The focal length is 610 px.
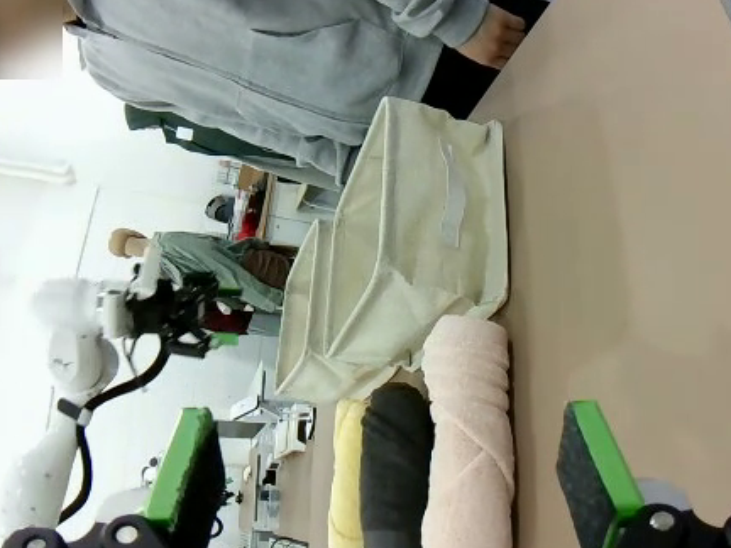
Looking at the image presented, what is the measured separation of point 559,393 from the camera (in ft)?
1.515

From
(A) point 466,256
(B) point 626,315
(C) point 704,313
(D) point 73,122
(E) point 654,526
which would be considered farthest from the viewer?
(D) point 73,122

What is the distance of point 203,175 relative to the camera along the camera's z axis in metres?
4.758

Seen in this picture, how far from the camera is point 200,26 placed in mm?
720

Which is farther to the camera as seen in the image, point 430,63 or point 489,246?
point 430,63

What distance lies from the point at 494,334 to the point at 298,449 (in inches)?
84.82

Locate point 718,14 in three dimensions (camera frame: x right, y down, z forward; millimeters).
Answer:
(233, -173, 335)

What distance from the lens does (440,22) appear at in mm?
660

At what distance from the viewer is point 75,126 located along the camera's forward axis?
4.086 metres

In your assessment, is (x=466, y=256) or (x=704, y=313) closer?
(x=704, y=313)

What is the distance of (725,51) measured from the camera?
0.328m

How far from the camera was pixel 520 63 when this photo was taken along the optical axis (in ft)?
2.062

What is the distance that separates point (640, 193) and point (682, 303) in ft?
0.311

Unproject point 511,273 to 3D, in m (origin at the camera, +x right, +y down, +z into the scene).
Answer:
(0.140, -0.001, 0.576)

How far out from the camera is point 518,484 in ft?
1.625

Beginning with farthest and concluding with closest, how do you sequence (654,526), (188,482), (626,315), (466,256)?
(466,256)
(626,315)
(188,482)
(654,526)

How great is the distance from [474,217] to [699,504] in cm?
35.0

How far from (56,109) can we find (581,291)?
4314 millimetres

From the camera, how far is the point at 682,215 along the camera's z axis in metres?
0.357

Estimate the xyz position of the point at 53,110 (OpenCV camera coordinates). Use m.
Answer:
(-2.242, -1.143, 3.896)

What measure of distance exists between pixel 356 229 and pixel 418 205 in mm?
220

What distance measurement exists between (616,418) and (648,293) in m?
0.088

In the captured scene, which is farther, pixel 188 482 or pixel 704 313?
pixel 704 313
